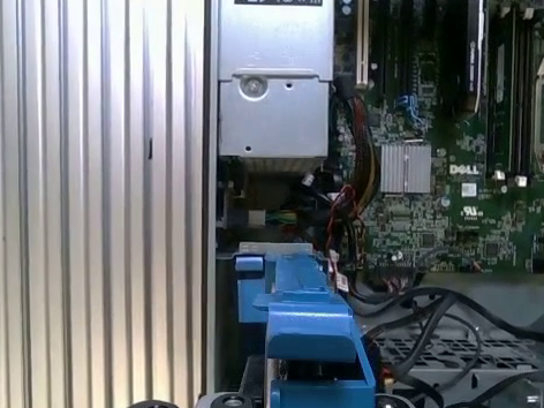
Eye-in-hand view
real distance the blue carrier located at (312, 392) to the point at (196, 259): 32.9cm
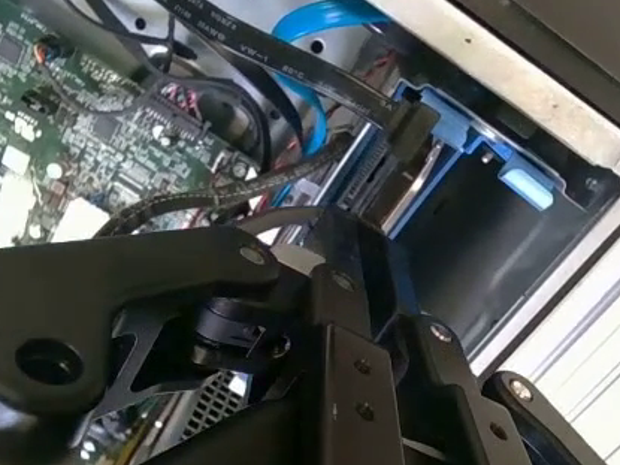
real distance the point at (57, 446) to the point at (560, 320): 32.8cm
